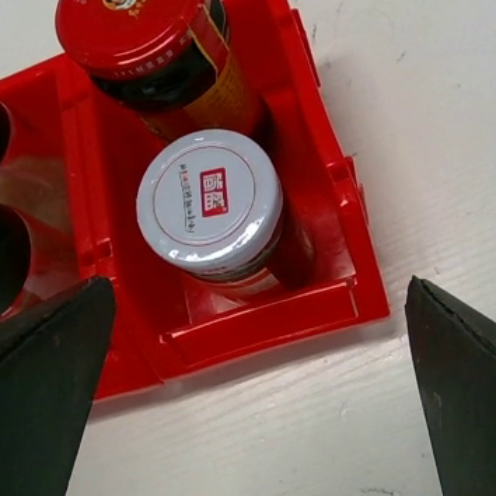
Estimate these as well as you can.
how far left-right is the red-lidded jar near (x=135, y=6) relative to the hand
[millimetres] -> 52 millimetres to the left.
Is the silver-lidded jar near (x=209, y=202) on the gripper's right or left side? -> Left.
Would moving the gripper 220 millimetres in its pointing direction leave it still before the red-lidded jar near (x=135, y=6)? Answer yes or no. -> No.
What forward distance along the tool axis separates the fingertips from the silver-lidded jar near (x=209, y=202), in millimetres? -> Approx. 68 millimetres.
